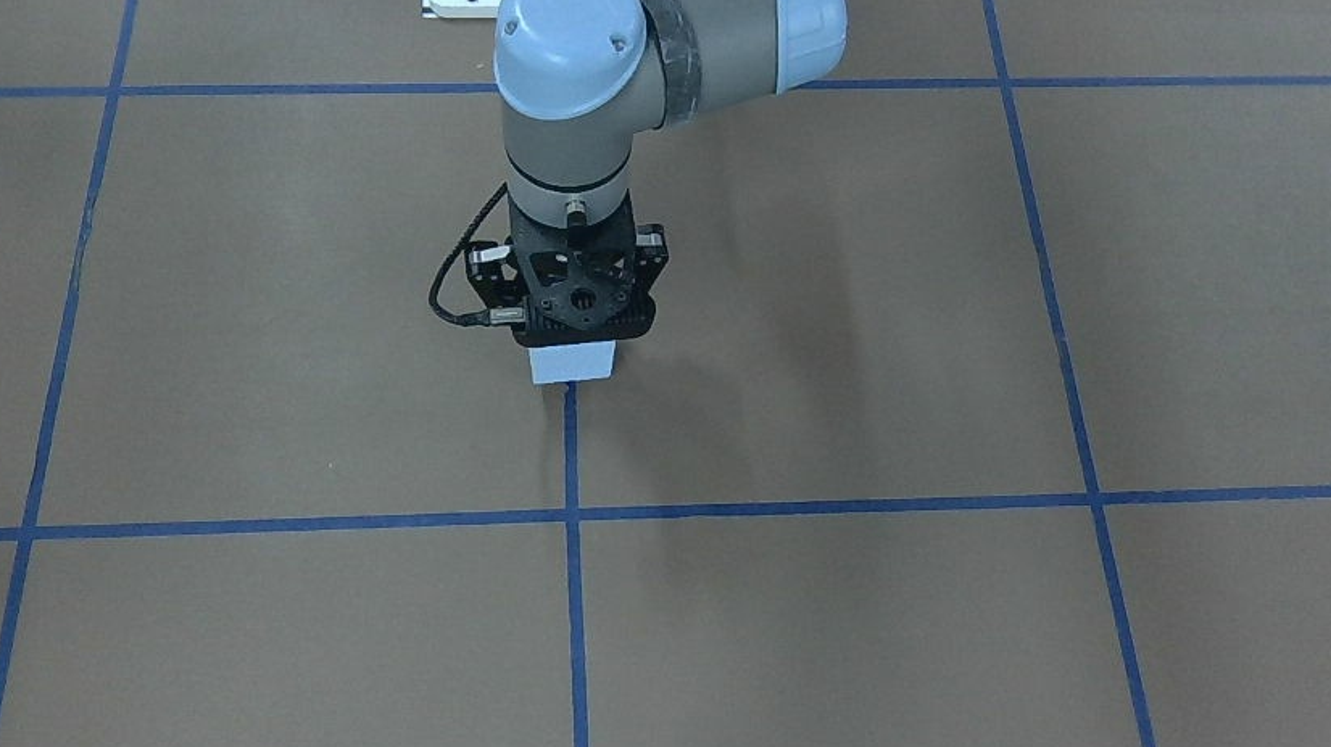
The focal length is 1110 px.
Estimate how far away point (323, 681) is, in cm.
77.6
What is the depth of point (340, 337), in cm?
88.3
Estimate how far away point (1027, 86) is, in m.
1.020
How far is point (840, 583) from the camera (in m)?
0.824
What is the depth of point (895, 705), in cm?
78.7
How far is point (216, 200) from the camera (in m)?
0.930
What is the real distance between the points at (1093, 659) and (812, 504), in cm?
22.9
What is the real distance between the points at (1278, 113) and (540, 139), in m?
0.773
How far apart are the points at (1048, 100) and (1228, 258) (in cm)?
21.1
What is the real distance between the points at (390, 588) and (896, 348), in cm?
43.8
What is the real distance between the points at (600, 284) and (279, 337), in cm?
34.5
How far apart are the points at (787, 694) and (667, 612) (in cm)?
10.2
